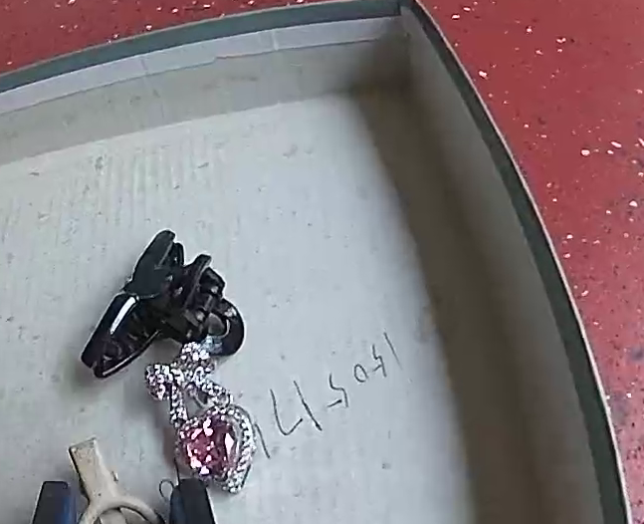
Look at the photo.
(1) Estimate depth: the grey tray at pixel (400, 166). Answer in a sentence.
Solution: In camera coordinates, the grey tray at pixel (400, 166) has a depth of 0.176 m.
(2) Of the two, the sparkly pink heart pendant at pixel (208, 431) and the surface at (36, 361), which is closest to the camera? Answer in a sentence.
Solution: Looking at the sparkly pink heart pendant at pixel (208, 431) and the surface at (36, 361), the camera sits closer to the sparkly pink heart pendant at pixel (208, 431).
(3) What's the distance from my viewpoint to the surface at (220, 503)? Answer in a sentence.
Solution: In camera coordinates, the surface at (220, 503) has a depth of 0.123 m.
(4) What depth does the camera see the surface at (403, 299) at? Tell me briefly.
Solution: The surface at (403, 299) is at a depth of 0.151 m.
(5) Does the surface at (413, 143) fall at a range of less than 0.07 m from the camera?
Solution: no
(6) From this vantage point, how far off is the surface at (636, 283)? Answer in a sentence.
Solution: The range from the camera to the surface at (636, 283) is 0.156 m.
(7) Is the surface at (58, 462) nearer than 0.2 m to the camera or not?
Solution: yes
